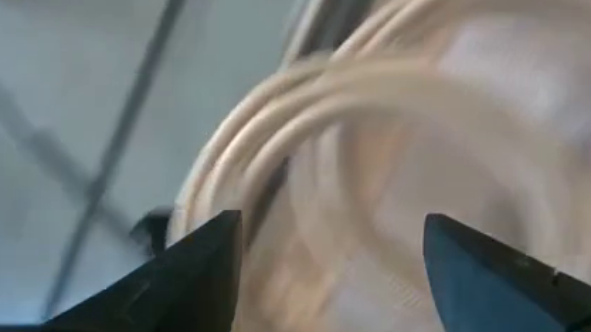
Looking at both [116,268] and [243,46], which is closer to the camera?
[243,46]

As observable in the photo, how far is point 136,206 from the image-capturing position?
1557 mm

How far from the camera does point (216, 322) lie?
0.086m

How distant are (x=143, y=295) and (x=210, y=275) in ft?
0.051

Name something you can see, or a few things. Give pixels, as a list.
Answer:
- coil [401, 105]

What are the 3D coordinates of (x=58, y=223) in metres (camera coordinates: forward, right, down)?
(1.769, -0.918, 0.222)

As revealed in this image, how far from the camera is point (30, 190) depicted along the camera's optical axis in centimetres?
187.4

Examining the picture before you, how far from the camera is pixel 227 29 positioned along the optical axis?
4.575 ft

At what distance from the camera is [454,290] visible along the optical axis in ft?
0.297

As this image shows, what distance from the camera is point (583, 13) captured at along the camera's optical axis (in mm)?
202

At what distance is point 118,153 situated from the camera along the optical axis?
1618mm

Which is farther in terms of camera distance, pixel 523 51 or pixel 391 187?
pixel 391 187

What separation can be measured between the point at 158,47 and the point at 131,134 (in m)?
0.313

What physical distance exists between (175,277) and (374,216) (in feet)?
0.604

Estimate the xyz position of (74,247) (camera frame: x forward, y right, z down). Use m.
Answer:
(1.713, -0.829, 0.305)

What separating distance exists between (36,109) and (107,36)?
1.622ft

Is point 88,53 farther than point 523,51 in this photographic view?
Yes

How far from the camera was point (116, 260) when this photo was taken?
1.592 meters
